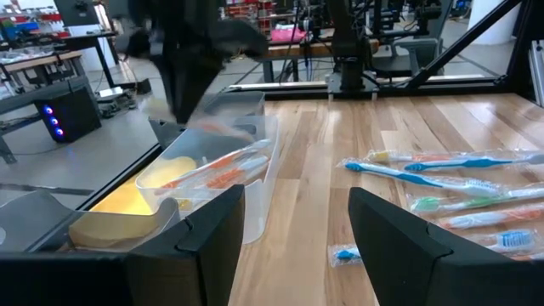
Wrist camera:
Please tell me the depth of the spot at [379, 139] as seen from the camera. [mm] 496 millimetres
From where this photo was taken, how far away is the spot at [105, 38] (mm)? 3603 millimetres
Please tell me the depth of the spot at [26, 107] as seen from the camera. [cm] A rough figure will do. 309 centimetres
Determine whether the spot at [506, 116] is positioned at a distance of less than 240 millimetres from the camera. no
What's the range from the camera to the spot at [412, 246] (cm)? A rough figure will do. 7 centimetres
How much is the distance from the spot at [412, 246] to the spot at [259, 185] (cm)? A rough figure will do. 23 centimetres
